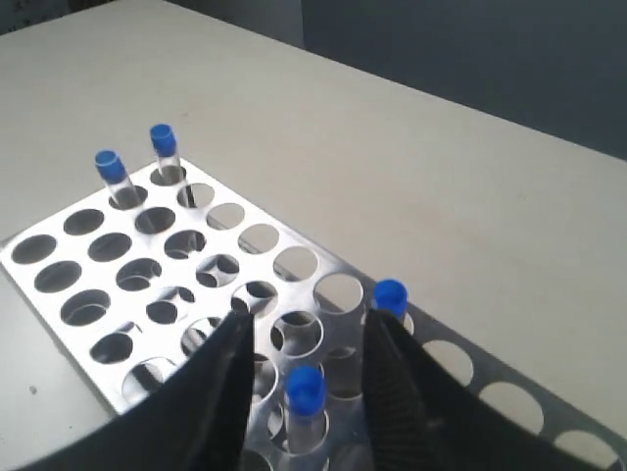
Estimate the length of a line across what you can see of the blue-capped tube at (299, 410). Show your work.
Actual span: about 1.1 cm
Edges: (287, 410), (323, 410)
Apparent span = 323 - 287 = 36 px
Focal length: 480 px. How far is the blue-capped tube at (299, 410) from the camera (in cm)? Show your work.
Distance = focal length * actual span / apparent span = 480 * 1.1 / 36 = 14.7 cm
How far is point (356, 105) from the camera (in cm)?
50.3
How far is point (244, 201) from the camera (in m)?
0.255
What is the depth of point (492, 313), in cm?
30.0
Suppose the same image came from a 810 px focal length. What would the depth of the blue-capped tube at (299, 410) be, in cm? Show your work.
Distance = focal length * actual span / apparent span = 810 * 1.1 / 36 = 24.8 cm
